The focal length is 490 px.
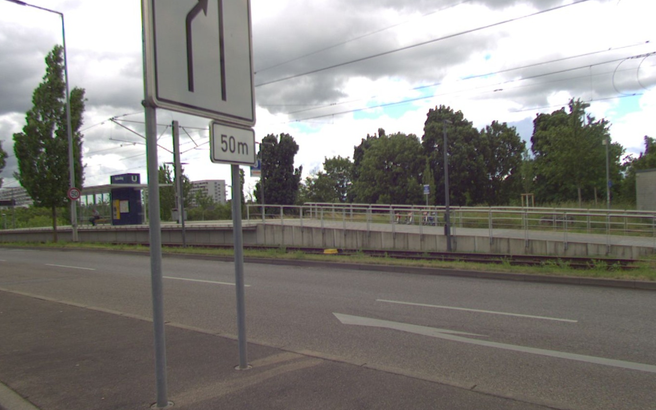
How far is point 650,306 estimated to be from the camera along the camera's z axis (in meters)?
7.23

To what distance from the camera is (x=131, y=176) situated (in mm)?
34347

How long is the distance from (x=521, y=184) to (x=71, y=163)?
112 ft

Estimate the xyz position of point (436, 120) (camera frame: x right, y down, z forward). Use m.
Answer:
(10.08, -7.65, 45.72)

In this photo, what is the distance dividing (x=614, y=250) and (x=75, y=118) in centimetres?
2585

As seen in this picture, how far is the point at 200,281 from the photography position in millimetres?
11040

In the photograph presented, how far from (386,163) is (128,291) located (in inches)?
1543

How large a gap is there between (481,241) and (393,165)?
3051 cm

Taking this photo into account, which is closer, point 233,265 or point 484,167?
point 233,265

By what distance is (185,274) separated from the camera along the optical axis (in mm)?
12252

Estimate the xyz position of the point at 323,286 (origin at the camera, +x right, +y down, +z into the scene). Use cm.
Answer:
(-8, 158, 980)

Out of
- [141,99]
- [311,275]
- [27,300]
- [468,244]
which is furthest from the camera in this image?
[468,244]

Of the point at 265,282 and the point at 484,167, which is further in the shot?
the point at 484,167

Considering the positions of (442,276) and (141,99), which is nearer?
(141,99)

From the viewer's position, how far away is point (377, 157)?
45696 mm

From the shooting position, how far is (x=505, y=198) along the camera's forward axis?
158 feet

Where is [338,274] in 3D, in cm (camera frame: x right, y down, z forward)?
(24, 162, 1176)

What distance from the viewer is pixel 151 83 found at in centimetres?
333

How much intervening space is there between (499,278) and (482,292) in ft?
5.87

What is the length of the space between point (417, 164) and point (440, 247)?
88.6 ft

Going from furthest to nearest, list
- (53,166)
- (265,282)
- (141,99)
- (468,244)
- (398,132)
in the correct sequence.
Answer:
(398,132) → (53,166) → (468,244) → (265,282) → (141,99)

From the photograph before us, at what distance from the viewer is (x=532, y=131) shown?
44742 mm

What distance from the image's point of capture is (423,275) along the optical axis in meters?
11.0
